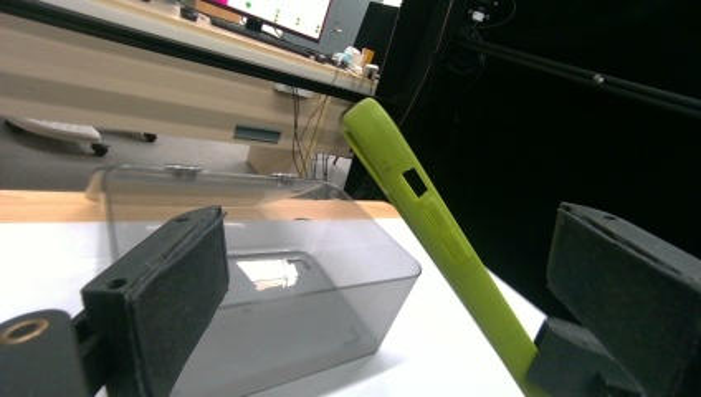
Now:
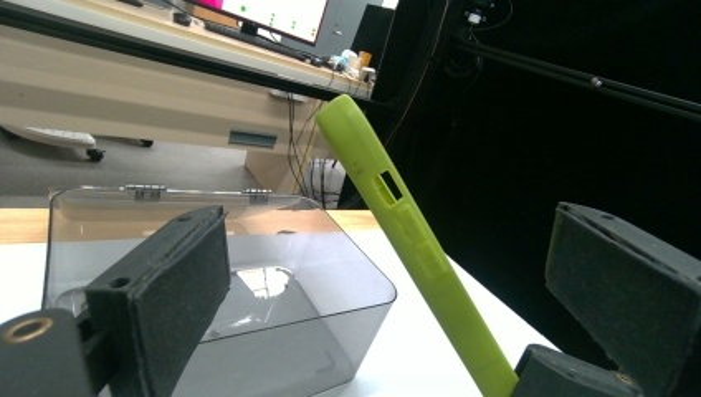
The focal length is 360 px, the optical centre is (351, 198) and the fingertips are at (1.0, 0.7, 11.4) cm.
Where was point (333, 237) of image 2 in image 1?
[353, 223]
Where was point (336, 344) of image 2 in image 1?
[359, 320]
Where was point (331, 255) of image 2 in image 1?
[352, 239]
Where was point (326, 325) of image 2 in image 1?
[349, 303]
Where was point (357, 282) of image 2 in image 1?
[381, 261]
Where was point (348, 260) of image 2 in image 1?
[370, 243]
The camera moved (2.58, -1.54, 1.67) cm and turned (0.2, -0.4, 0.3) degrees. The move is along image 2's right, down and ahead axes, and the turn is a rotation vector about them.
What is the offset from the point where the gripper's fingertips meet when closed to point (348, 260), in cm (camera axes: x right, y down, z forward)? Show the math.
Match in image 1: (370, 243)
Lens distortion: small
Corrected for the turn = (370, 243) rotated by (-0.2, 0.4, -0.3) degrees = (373, 244)
Parallax in x = 373 − 348 = 25 px
Pixels from centre = 373 − 351 = 22 px
Depth = (focal length × move right − pixels from centre × move ahead) ÷ parallax = (360 × 2.58 − 22 × 1.67) ÷ 25 = (928.8 − 36.74) ÷ 25 = 892.06 ÷ 25 = 35.7 cm
Right of the camera = (x − centre x) × depth ÷ focal length = (348 − 351) × 35.7 ÷ 360 = -0.3 cm
Down from the camera = (y − centre y) × depth ÷ focal length = (260 − 198) × 35.7 ÷ 360 = 6.1 cm
Offset = (right, down, depth) − fingertips = (-0.3, 6.1, 35.7) − (1.0, 0.7, 11.4) = (-1.3, 5.4, 24.3) cm
Would the fingertips close on that exact spot? no
